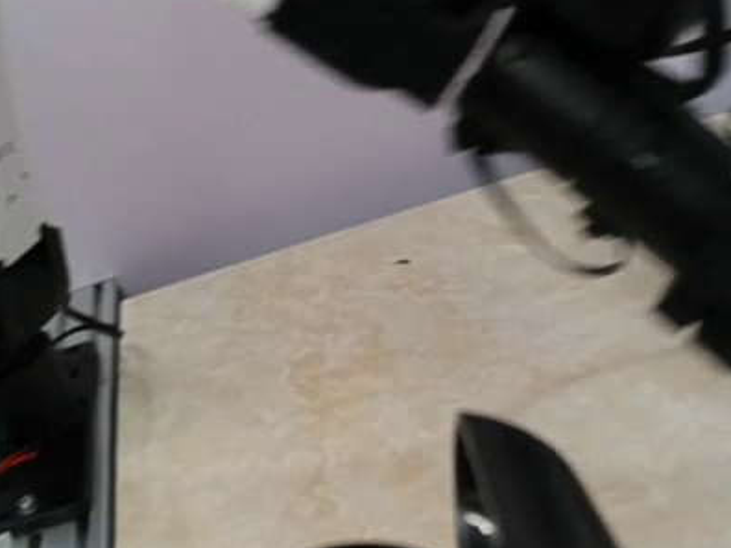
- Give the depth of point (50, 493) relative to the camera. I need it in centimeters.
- 53.4 cm
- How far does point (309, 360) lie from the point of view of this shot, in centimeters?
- 61.7 cm
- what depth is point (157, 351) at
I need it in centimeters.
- 67.8 cm
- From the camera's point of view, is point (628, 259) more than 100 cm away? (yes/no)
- No
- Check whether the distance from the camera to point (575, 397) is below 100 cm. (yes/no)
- Yes
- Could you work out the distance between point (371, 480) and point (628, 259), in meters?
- 0.252 m
